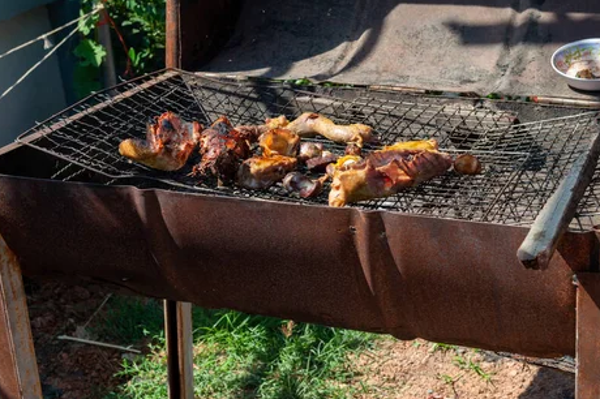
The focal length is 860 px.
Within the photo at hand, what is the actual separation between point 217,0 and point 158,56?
181 cm

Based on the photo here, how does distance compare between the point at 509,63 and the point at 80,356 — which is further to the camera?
the point at 80,356

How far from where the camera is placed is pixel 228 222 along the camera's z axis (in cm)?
237

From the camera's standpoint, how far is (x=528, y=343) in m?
2.19

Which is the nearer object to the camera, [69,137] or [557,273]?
[557,273]

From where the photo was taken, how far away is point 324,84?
11.7 ft

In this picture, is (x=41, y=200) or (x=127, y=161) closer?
(x=41, y=200)

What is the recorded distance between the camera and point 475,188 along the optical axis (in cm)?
274

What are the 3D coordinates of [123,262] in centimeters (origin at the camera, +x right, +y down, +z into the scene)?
(-53, 19, 260)

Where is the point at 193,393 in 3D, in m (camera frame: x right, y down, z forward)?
(-0.49, 0.88, 3.94)

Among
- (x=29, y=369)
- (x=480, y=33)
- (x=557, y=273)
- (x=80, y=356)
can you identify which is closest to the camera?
(x=557, y=273)

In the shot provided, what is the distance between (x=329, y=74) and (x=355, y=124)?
19.4 inches

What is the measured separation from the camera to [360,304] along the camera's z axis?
7.76 feet

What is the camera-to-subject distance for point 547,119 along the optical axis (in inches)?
125

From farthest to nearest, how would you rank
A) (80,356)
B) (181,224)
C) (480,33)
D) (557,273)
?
(80,356) → (480,33) → (181,224) → (557,273)

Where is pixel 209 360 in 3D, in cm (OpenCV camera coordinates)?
(-47, 84, 452)

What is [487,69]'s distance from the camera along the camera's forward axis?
11.3 feet

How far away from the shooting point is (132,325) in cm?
480

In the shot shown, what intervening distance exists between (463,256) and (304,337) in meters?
2.53

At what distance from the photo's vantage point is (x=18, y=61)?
544cm

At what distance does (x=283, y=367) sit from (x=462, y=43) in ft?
6.07

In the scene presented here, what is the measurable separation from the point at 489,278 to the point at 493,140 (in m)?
1.13

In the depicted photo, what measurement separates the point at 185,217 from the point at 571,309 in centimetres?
106
